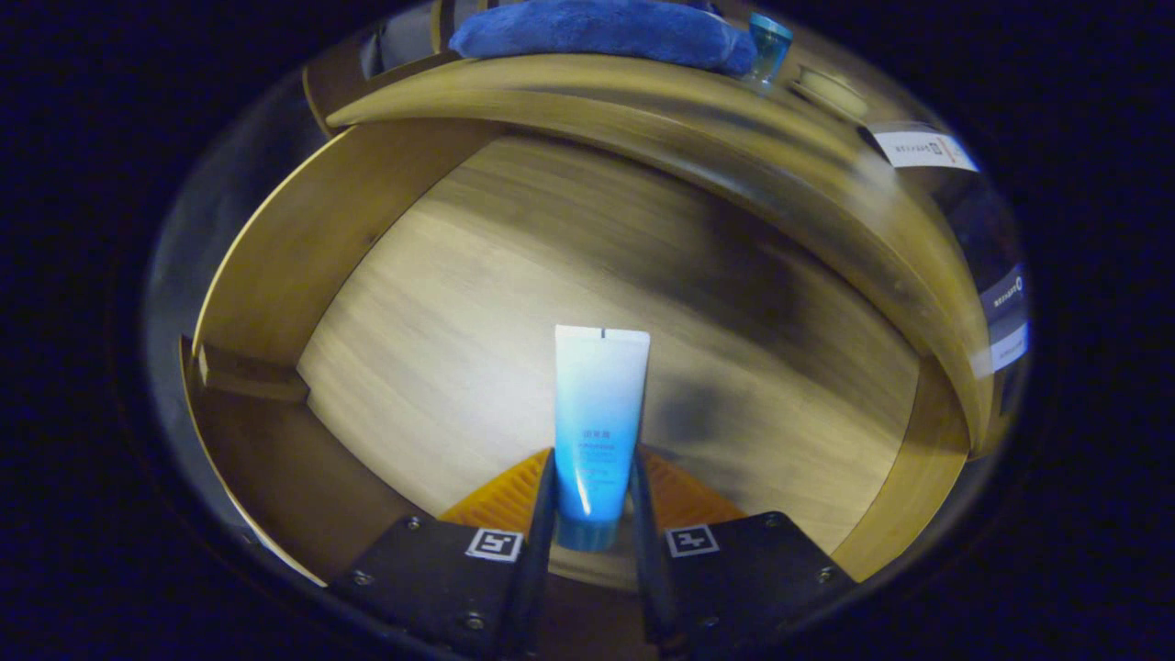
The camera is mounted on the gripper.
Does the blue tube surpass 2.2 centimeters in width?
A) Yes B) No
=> A
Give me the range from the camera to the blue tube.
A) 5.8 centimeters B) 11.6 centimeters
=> B
